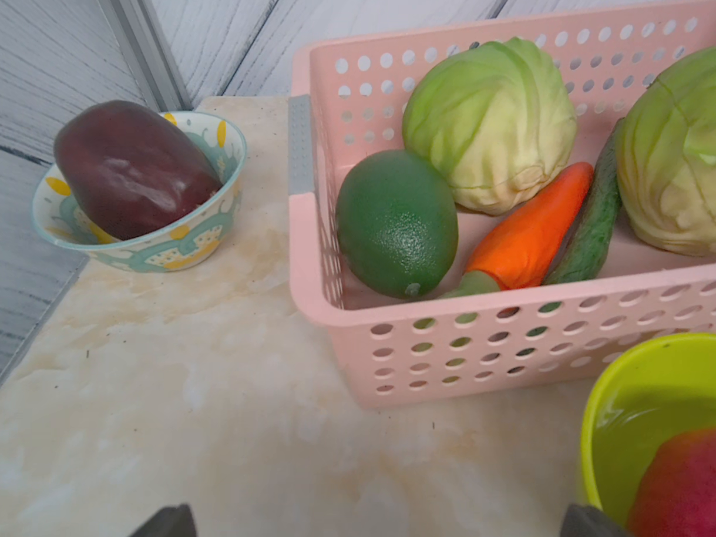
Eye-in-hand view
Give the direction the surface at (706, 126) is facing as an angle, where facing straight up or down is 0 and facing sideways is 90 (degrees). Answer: 45
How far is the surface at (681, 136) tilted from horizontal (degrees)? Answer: 64
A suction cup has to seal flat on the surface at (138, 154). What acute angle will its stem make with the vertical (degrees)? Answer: 31
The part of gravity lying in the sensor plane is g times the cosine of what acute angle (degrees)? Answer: 48
